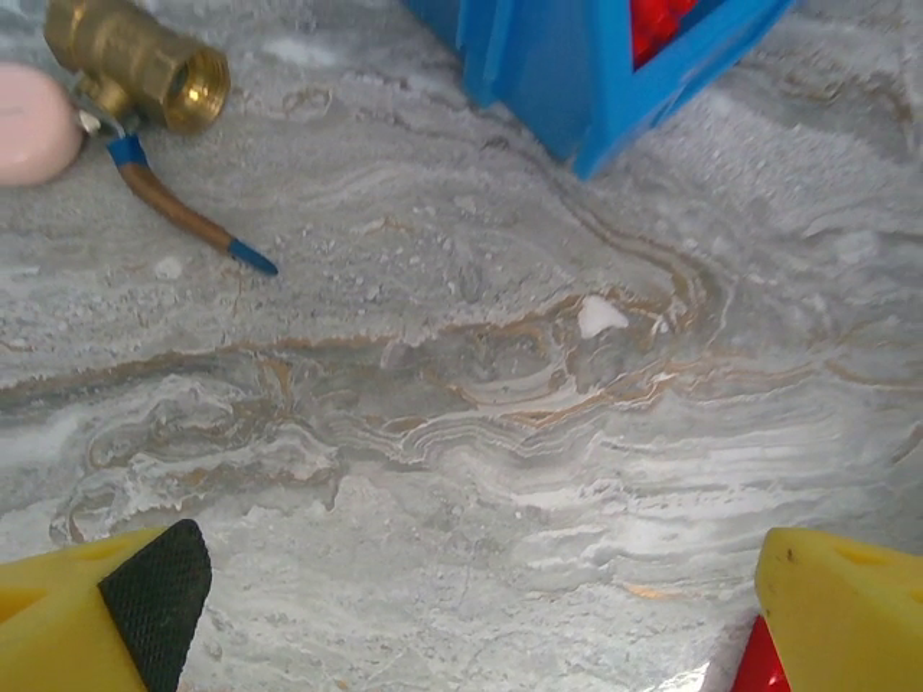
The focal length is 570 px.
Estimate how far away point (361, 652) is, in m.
0.207
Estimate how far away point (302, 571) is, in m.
0.211
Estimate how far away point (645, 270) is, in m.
0.251
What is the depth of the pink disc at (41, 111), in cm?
22.1
